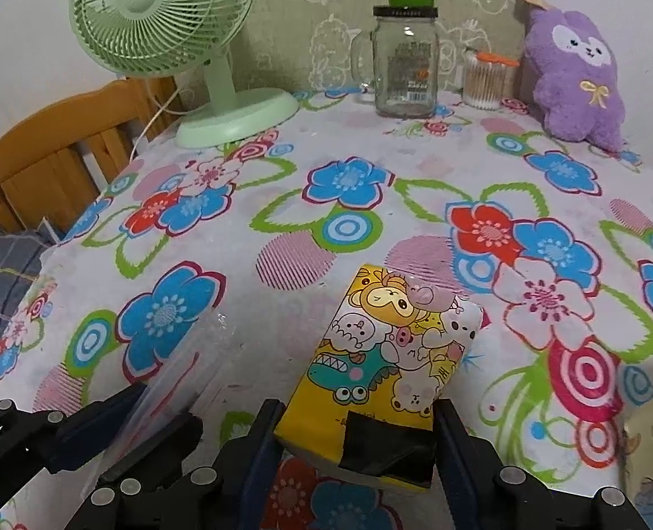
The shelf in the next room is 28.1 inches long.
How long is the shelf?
28.1 inches
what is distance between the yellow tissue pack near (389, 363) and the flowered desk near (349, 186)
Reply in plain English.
Approximately 20.4 centimetres.
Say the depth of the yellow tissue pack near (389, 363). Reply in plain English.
It's roughly 10.6 centimetres from the lens.
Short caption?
Yellow cartoon pack on a floral tablecloth
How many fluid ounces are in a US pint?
There are 16 US fluid ounces in a US pint.
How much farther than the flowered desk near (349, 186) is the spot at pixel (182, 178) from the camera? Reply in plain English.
About 6.2 centimetres further away.
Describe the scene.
A table covered with a colorful floral cloth has a yellow cartoon-printed pack near black gripper jaws. Toward the back are a pale green fan, a clear jar with a black lid, a small container with an orange top and a purple plush toy. A wooden chair stands at the left.
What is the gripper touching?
The black gripper on the right appears to be holding or touching a yellow pack printed with cartoon animals.
